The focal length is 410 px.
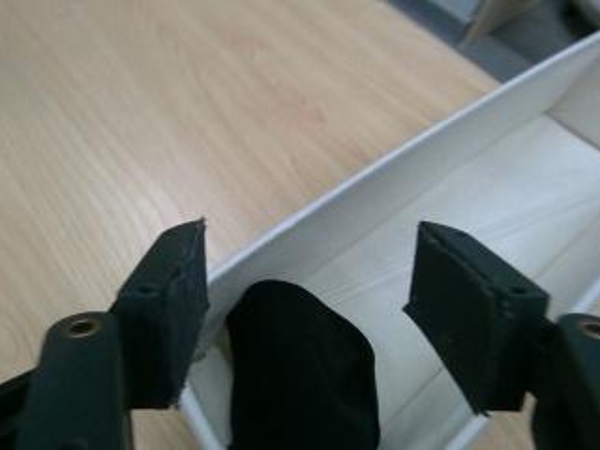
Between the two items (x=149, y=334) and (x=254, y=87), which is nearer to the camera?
(x=149, y=334)

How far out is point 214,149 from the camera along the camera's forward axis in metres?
0.319

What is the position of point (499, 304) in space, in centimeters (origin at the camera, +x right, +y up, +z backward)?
(3.5, -1.4, -7.3)

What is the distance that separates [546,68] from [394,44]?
0.182 m

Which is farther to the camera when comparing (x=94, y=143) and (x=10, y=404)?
(x=94, y=143)

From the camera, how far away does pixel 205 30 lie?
39.3cm

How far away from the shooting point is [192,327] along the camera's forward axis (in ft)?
0.280

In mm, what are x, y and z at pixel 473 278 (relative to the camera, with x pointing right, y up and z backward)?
(33, -10, -80)

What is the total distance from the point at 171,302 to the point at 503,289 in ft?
0.192

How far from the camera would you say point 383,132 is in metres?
0.356

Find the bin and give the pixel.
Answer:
(477, 141)

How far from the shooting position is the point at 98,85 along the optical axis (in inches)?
13.23

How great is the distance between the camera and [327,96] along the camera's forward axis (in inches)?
14.53

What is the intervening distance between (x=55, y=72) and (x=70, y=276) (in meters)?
0.197

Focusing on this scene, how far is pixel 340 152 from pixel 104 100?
0.201 metres

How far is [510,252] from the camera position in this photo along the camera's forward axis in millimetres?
308

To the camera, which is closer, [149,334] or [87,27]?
[149,334]

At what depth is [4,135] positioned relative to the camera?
29.5cm
